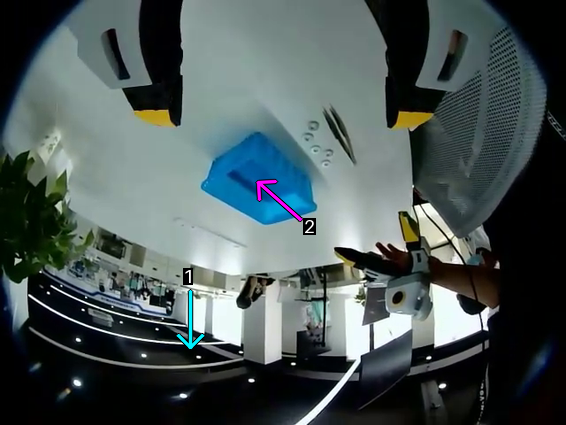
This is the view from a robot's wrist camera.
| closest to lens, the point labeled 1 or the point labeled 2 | point labeled 2 |
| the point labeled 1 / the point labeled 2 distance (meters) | 5.87 |
